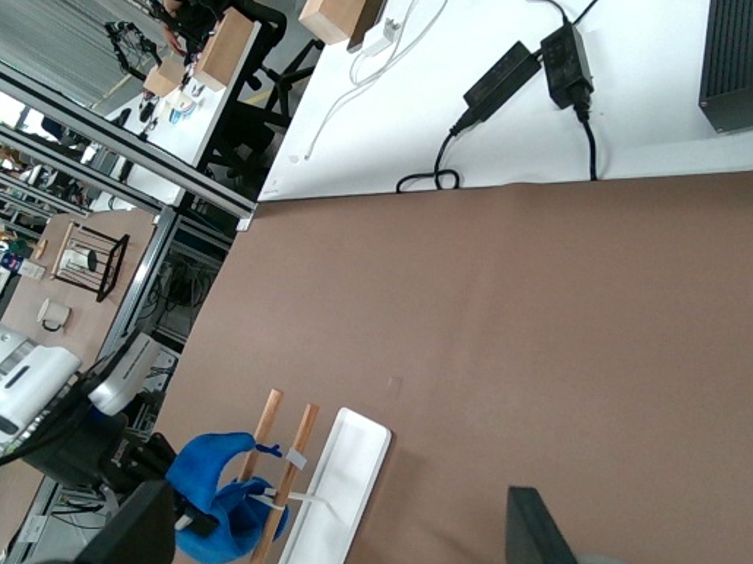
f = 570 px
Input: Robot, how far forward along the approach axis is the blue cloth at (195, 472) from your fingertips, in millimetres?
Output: Approx. 338 mm.
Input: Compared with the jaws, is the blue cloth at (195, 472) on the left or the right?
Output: Left.
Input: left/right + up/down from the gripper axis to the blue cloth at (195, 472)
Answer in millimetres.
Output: 157 mm to the left, 146 mm down.
